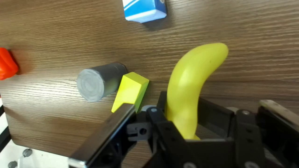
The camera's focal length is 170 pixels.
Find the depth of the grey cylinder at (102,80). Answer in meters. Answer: It's roughly 0.209 m from the lens.
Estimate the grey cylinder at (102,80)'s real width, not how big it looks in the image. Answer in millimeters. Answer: I'd estimate 40 mm.
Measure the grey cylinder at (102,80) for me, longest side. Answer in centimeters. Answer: Around 5.8 cm long.
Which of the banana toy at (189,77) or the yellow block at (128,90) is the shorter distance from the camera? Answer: I'd say the banana toy.
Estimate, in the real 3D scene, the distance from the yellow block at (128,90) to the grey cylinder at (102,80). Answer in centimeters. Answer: My estimate is 4.0 cm.
